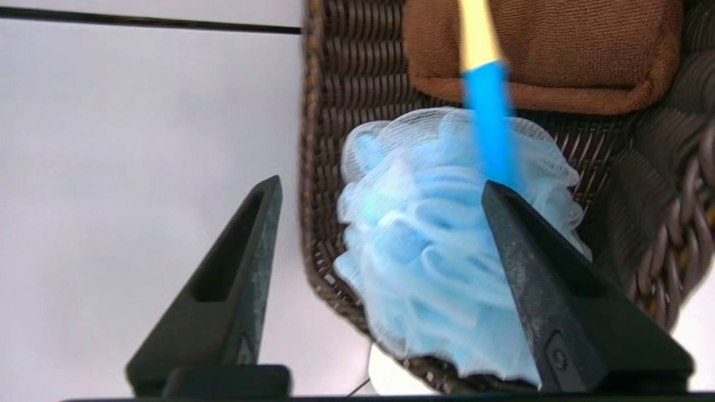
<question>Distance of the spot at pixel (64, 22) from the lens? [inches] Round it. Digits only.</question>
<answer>6</answer>
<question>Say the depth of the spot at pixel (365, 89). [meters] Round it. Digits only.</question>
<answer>0.23</answer>
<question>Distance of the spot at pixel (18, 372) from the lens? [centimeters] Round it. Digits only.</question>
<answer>18</answer>
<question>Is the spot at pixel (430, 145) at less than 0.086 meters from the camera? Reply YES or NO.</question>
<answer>NO</answer>
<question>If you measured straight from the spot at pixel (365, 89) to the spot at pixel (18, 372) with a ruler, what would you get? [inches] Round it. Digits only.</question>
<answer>9</answer>
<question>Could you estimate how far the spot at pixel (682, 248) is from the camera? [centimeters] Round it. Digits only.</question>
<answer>11</answer>
